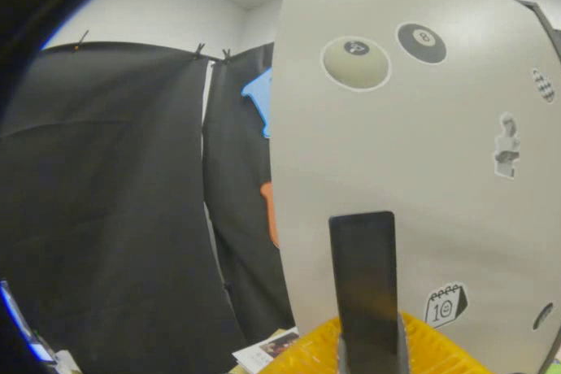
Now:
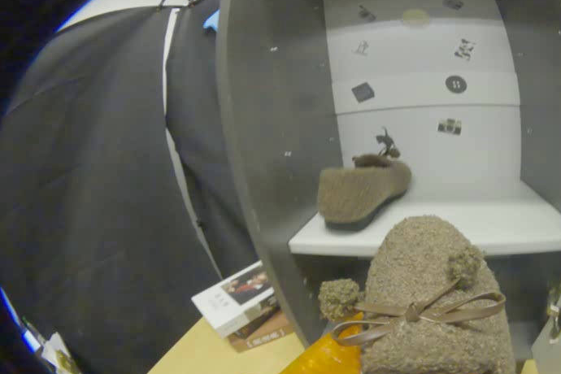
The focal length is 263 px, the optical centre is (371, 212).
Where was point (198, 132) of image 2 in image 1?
[235, 206]
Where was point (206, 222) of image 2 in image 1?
[232, 286]
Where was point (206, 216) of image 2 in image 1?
[236, 281]
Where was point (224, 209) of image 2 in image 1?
[255, 278]
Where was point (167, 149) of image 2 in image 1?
[203, 215]
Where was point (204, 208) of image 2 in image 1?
[234, 274]
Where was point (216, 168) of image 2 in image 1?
[250, 242]
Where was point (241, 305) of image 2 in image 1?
hidden
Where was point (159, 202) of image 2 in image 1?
[193, 264]
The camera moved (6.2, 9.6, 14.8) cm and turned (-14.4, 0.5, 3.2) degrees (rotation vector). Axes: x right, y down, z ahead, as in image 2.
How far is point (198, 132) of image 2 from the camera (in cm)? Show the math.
Same point in image 1: (235, 206)
Lens distortion: too large to triangulate
Depth by eye ≈ 71.4 cm
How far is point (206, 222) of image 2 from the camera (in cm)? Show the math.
Same point in image 1: (232, 286)
Lens distortion: too large to triangulate
Depth by eye ≈ 84.0 cm
